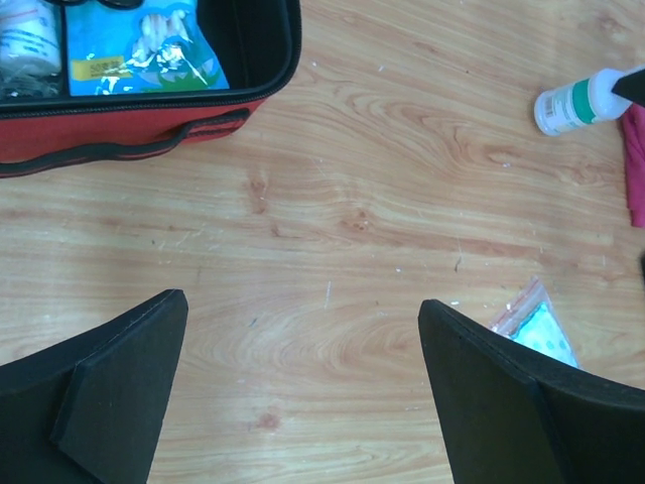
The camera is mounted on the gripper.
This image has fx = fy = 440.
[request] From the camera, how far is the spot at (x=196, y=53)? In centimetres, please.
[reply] 27 centimetres
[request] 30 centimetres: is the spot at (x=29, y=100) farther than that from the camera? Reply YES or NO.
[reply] NO
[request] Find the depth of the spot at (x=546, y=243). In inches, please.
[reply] 18 inches
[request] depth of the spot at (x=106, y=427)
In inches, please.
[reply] 3 inches
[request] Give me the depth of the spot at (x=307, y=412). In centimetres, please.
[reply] 33 centimetres
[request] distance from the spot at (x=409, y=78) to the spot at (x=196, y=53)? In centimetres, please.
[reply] 20 centimetres
